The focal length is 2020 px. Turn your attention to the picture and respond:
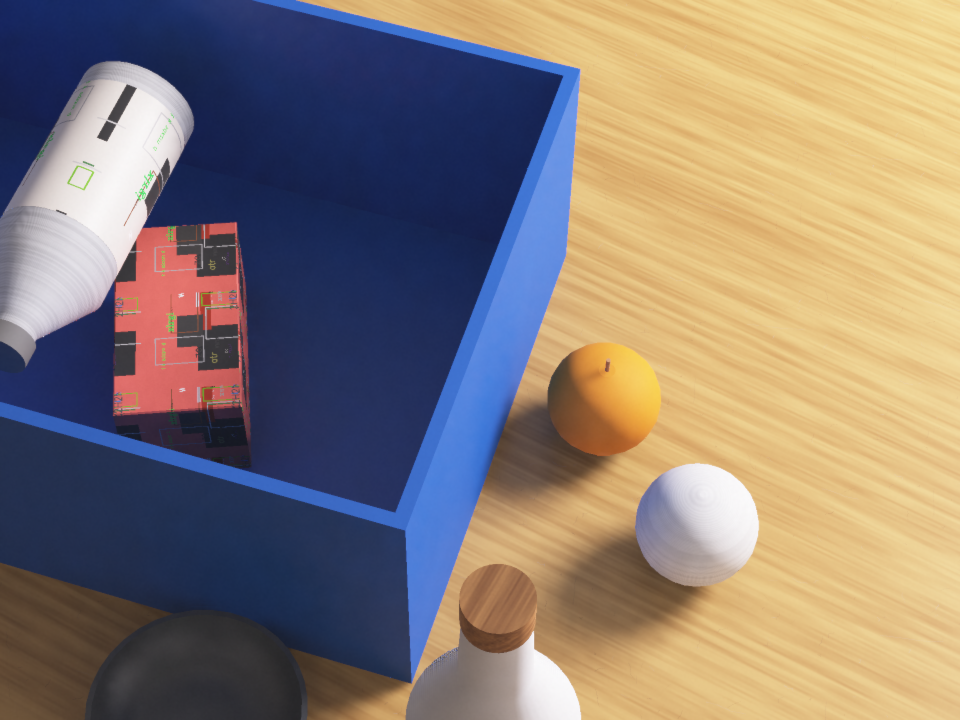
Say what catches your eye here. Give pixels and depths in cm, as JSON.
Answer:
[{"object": "box", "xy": [184, 343], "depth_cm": 112.0}, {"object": "ball", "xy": [696, 525], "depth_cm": 106.8}]

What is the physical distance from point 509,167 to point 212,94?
185 millimetres

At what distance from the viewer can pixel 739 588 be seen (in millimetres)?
1117

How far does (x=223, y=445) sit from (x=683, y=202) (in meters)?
0.337

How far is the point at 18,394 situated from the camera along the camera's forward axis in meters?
1.179

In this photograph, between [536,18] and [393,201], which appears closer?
[393,201]

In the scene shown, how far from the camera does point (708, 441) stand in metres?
1.170

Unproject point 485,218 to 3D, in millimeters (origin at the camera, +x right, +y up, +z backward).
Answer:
(3, 86, -1225)

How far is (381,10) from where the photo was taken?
4.442ft

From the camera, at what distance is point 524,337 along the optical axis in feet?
3.804

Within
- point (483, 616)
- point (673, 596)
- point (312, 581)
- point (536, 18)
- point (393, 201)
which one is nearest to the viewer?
point (483, 616)

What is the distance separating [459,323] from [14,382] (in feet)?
0.865

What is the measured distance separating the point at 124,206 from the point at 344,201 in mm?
184

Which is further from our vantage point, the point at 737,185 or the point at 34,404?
the point at 737,185

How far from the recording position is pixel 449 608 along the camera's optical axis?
110.9 centimetres

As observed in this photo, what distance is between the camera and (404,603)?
1.006m

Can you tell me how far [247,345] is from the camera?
3.921 feet

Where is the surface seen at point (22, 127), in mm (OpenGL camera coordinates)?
(-292, 148, -1291)
